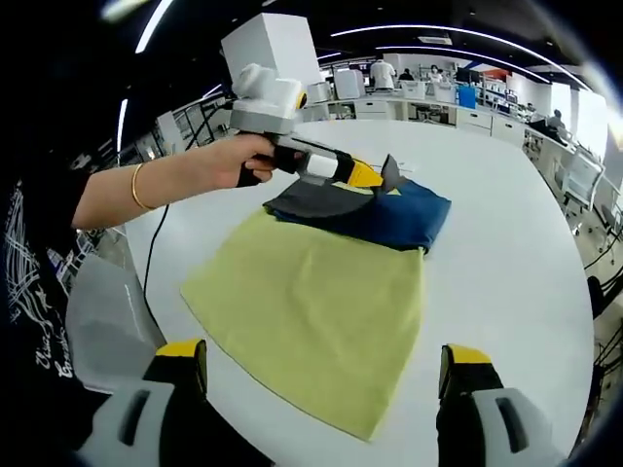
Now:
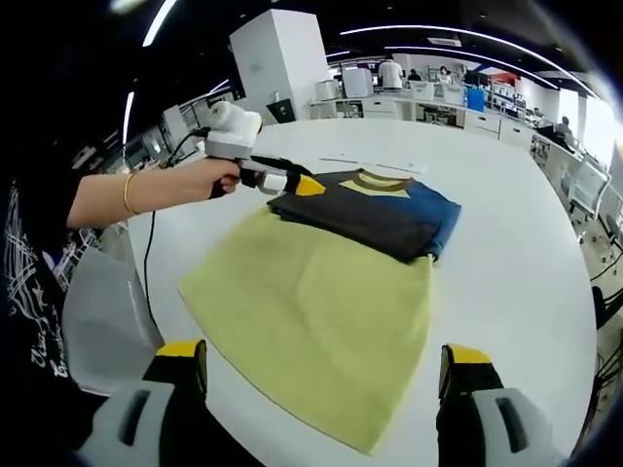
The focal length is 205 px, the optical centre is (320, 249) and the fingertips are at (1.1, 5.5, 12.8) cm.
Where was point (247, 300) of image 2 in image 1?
[248, 297]
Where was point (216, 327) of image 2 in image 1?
[218, 325]
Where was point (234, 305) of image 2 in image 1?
[234, 303]
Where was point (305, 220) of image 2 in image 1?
[300, 220]
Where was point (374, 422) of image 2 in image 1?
[372, 411]
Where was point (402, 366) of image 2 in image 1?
[396, 356]
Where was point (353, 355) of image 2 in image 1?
[350, 347]
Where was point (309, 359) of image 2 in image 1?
[308, 353]
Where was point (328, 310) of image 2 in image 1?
[325, 305]
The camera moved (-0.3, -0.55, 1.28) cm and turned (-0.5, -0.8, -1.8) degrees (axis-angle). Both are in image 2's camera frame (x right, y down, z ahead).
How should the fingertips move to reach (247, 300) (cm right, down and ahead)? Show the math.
In image 1: (248, 297)
Lens distortion: small
Corrected for the turn = (248, 297) rotated by (0.5, 0.8, 1.8) degrees = (250, 293)
Shift in y = 293 - 300 = -7 px, too small to triangulate
Depth: about 25.5 cm
Right of the camera: about -9.7 cm
Down from the camera: about 6.7 cm
From the fingertips = (right, down, depth) - fingertips = (-9.7, 6.7, 25.5) - (1.1, 5.5, 12.8) = (-10.8, 1.2, 12.7) cm
Would the fingertips close on that exact spot? no
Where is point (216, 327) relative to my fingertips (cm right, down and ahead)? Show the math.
In image 1: (218, 325)
Lens distortion: too large to triangulate
Depth: about 23.2 cm
Right of the camera: about -13.8 cm
Down from the camera: about 10.3 cm
From the fingertips = (right, down, depth) - fingertips = (-13.8, 10.3, 23.2) - (1.1, 5.5, 12.8) = (-14.9, 4.8, 10.4) cm
Would the fingertips close on that exact spot? no
